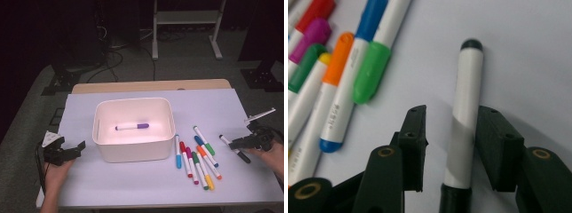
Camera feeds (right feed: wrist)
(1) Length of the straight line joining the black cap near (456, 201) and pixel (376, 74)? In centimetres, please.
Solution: roughly 10.2 cm
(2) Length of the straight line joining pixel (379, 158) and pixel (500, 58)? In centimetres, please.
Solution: roughly 9.9 cm
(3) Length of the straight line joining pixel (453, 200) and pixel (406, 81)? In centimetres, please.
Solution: roughly 8.7 cm
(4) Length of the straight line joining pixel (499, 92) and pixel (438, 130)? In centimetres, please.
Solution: roughly 4.6 cm
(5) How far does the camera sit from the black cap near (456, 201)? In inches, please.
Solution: roughly 4.1 in
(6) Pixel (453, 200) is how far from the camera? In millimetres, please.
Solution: roughly 103 mm
